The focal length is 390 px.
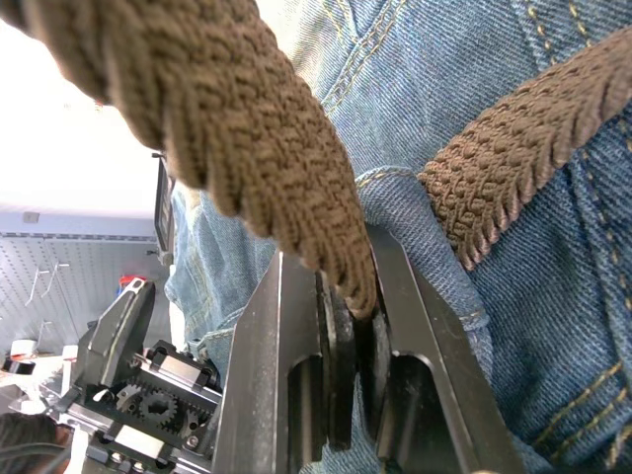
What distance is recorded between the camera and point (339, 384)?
0.205ft

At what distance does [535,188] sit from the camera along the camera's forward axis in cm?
7.6

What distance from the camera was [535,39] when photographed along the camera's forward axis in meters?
0.08

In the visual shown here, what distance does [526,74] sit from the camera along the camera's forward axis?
0.08 meters

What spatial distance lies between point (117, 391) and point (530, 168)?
7.68 inches

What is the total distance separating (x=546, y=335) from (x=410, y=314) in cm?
3.6

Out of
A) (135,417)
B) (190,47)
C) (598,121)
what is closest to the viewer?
(190,47)

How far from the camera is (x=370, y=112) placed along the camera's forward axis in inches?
4.84

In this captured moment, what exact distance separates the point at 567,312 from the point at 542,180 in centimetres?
2.6

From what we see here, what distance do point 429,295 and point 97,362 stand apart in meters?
0.16

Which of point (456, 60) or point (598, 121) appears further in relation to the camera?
point (456, 60)

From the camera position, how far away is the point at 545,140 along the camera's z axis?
0.227 feet

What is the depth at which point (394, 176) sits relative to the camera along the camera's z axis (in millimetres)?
92

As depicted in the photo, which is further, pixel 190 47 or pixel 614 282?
pixel 614 282

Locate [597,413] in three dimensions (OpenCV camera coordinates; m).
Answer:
(0.052, 0.033, 0.068)

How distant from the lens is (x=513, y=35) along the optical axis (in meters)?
0.08

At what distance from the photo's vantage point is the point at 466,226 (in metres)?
0.09

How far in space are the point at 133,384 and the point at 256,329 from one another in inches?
6.41

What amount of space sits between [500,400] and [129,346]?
0.524 ft

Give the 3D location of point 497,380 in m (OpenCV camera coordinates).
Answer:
(0.043, 0.035, 0.088)

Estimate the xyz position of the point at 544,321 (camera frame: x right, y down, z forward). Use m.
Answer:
(0.048, 0.019, 0.078)

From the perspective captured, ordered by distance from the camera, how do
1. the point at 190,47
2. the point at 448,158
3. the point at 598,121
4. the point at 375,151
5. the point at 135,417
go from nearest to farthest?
the point at 190,47 < the point at 598,121 < the point at 448,158 < the point at 375,151 < the point at 135,417

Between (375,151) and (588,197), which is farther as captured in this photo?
(375,151)
